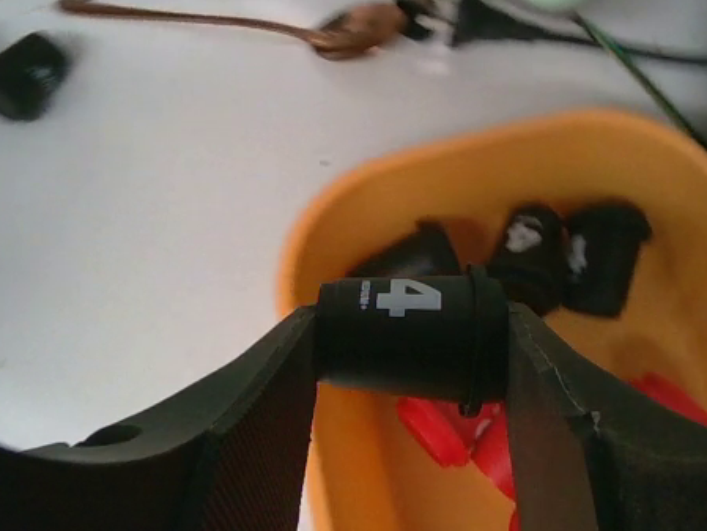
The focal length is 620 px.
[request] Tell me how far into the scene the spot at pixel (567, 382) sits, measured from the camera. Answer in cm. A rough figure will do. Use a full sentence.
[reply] Seen from the camera, the spot at pixel (567, 382) lies at a depth of 9 cm.
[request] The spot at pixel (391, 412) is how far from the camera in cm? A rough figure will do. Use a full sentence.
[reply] The estimated depth of the spot at pixel (391, 412) from the camera is 25 cm.
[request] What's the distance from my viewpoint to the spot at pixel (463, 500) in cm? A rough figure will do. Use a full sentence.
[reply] The image puts the spot at pixel (463, 500) at a depth of 24 cm.
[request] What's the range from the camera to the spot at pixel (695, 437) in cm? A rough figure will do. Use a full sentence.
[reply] The spot at pixel (695, 437) sits 7 cm from the camera.
